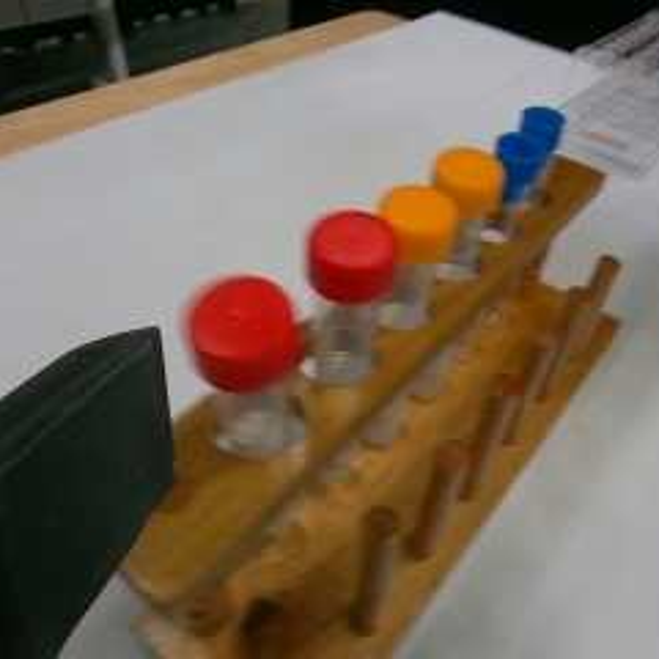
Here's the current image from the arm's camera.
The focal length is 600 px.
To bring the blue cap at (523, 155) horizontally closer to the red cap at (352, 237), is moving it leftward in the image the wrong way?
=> no
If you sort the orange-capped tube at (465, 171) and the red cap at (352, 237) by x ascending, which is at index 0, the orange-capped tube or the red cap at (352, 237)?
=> the red cap
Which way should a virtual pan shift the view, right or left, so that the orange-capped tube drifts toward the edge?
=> left
